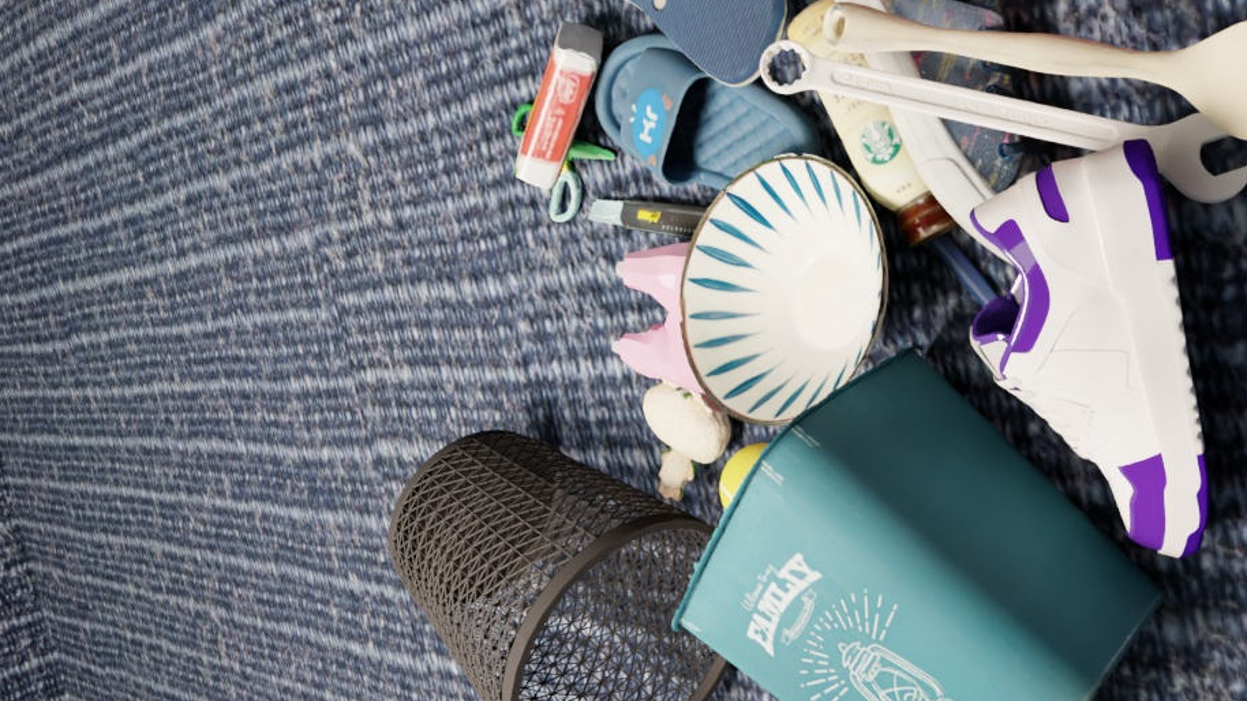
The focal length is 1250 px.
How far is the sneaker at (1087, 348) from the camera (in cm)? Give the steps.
Edge pixels: (1100, 150), (1164, 554)
Real size across the view ≈ 22.0 cm
Apparent size = √((1164 − 1100)² + (554 − 150)²) = 409 px
Distance = focal length × real size / apparent size = 1250 × 22.0 / 409 = 67.2 cm
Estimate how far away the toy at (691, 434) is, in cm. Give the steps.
Edge pixels: (675, 385), (675, 501)
Real size across the view ≈ 9.1 cm
Apparent size = 501 − 385 = 116 px
Distance = focal length × real size / apparent size = 1250 × 9.1 / 116 = 98.1 cm
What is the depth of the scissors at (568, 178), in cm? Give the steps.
Edge pixels: (521, 104), (613, 161)
Real size across the view ≈ 9.0 cm
Apparent size = √((613 − 521)² + (161 − 104)²) = 108 px
Distance = focal length × real size / apparent size = 1250 × 9.0 / 108 = 104.2 cm
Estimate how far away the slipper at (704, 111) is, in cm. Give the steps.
Edge pixels: (612, 49), (818, 153)
Real size across the view ≈ 16.4 cm
Apparent size = √((818 − 612)² + (153 − 49)²) = 231 px
Distance = focal length × real size / apparent size = 1250 × 16.4 / 231 = 88.7 cm
